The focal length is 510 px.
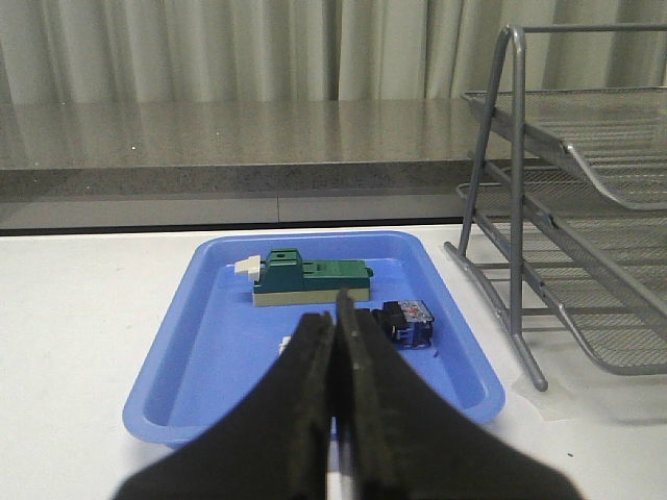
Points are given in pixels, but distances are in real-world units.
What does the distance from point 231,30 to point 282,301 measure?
938mm

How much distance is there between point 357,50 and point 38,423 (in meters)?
1.086

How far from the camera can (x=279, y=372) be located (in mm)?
89

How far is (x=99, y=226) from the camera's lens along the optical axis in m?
0.720

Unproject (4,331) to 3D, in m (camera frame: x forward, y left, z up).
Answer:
(0.498, 0.318, -0.101)

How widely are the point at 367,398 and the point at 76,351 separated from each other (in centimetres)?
46.0

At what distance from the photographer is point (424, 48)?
1.257 metres

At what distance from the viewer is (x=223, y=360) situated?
1.448 ft

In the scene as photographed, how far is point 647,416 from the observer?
0.379m

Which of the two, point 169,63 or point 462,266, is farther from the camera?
point 169,63

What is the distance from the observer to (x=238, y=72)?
1.290 metres

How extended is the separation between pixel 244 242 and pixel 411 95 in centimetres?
81.1

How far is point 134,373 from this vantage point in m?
0.431

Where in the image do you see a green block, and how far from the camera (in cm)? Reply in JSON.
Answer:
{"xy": [311, 279], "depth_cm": 51.9}

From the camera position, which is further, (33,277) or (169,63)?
(169,63)

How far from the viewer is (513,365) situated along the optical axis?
43.7cm

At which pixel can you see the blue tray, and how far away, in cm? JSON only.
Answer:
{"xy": [178, 355], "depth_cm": 43.1}

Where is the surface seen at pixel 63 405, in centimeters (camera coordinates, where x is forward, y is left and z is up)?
(39.8, 20.9, -13.8)

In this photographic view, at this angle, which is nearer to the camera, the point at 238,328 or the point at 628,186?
the point at 628,186
